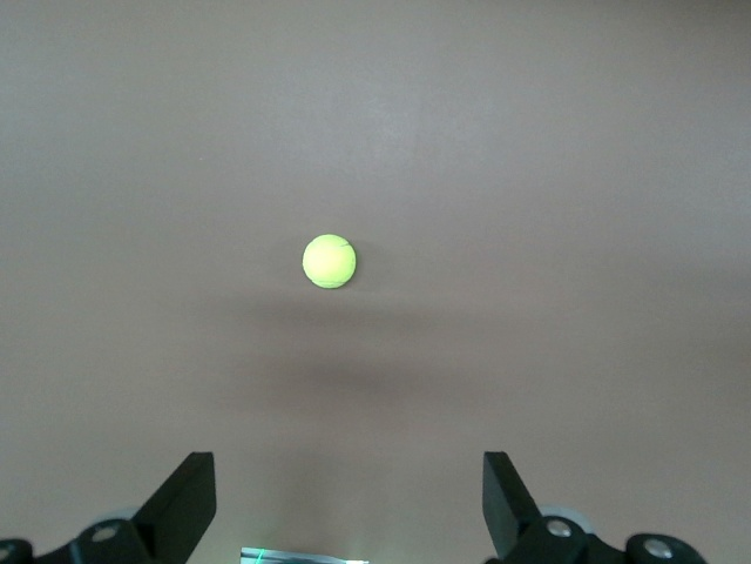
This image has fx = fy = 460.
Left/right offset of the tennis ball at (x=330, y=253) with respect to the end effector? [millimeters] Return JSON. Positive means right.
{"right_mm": -49}
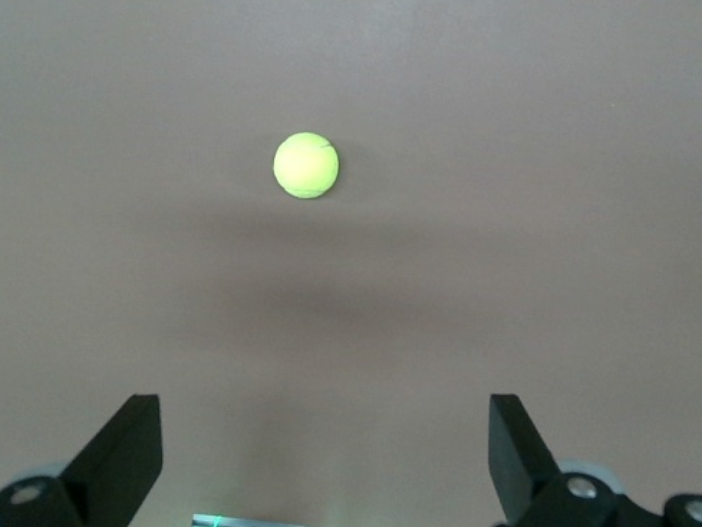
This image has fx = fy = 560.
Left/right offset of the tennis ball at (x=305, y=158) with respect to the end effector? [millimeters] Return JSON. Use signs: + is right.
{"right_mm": -46}
